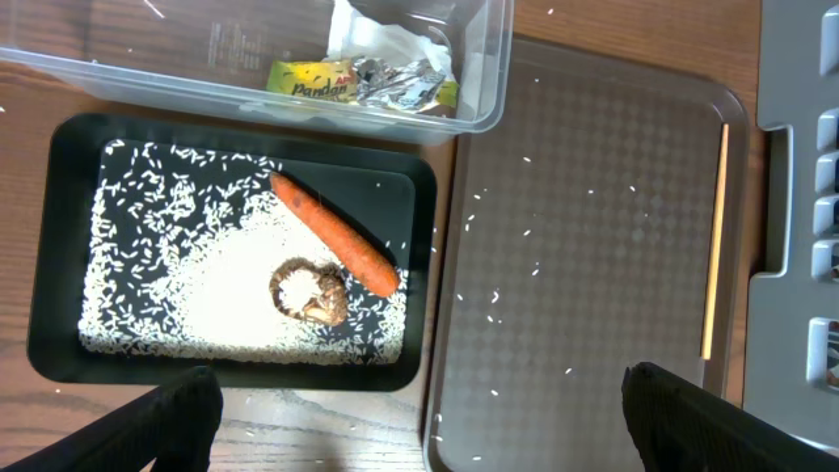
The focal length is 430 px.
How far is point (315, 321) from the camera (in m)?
0.356
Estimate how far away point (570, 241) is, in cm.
40.1
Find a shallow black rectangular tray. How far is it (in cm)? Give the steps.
Location: (66, 362)
Edge pixels: (40, 243), (427, 286)
Size in pixels = sqrt((427 - 40)^2 + (286 - 243)^2) = 389 px
Actual size ≈ 28.9 cm
Depth = focal length * actual size / size in pixels = 430 * 28.9 / 389 = 31.9 cm
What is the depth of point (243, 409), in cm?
34.8
